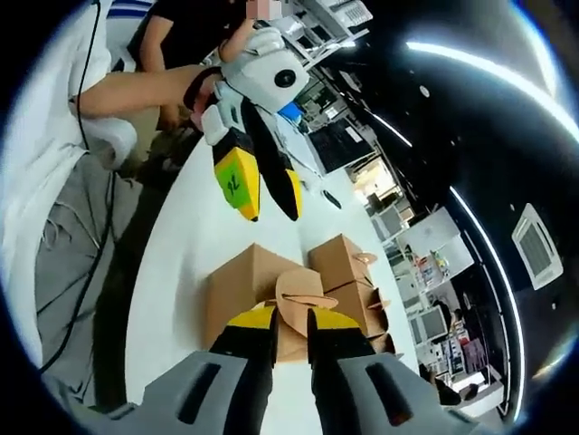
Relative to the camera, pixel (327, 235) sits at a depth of 51.1 centimetres.
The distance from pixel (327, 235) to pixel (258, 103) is 39.8 centimetres.
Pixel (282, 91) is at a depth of 16.6 centimetres.
